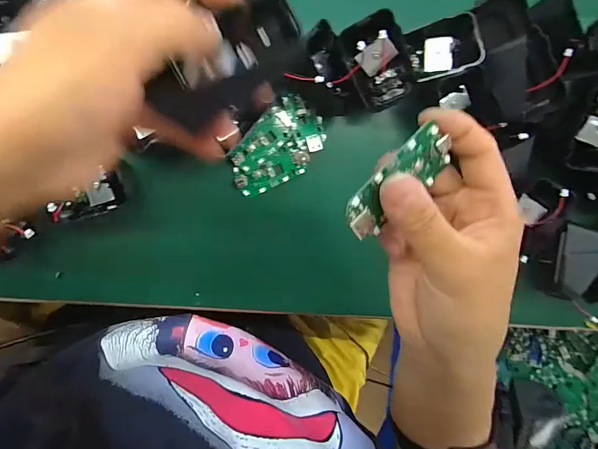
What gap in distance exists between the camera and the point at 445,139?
0.615 feet

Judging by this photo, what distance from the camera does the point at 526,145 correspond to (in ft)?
1.096

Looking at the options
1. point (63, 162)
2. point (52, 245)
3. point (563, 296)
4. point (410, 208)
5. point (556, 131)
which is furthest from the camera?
point (563, 296)

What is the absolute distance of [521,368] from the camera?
2.341 feet

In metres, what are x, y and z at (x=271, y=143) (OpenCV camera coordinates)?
(-0.025, -0.069, 0.307)

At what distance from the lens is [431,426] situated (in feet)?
0.906

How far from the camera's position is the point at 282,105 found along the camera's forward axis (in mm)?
300

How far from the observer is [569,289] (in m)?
0.359

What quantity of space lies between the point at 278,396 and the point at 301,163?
0.179 metres

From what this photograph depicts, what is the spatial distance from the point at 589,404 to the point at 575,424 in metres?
0.045

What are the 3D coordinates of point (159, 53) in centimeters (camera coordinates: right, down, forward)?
(-5.1, -6.3, 12.6)

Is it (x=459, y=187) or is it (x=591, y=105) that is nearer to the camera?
(x=459, y=187)

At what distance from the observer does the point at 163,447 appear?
17.5cm

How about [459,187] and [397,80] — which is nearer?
[459,187]

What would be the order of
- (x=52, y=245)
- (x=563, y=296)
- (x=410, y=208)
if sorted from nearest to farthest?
(x=410, y=208) < (x=52, y=245) < (x=563, y=296)

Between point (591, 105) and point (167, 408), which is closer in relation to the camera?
point (167, 408)

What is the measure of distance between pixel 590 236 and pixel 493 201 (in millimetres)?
210

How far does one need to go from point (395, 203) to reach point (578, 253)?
0.261 meters

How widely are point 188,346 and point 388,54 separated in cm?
27.7

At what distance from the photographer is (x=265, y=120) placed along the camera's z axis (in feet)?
1.002

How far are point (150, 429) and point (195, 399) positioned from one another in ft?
0.111

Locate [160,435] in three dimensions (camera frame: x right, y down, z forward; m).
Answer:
(-0.068, 0.101, 0.180)

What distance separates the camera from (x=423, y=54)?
0.320m
